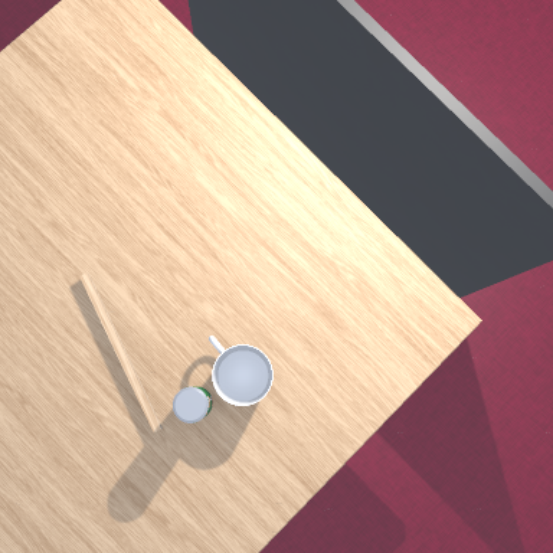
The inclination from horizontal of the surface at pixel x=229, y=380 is 1 degree.
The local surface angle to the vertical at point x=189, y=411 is 89 degrees.
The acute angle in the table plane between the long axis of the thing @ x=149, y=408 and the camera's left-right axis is 63 degrees.
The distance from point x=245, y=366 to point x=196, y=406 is 0.16 m.
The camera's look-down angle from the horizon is 81 degrees.
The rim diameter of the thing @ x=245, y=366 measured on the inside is 0.09 m.
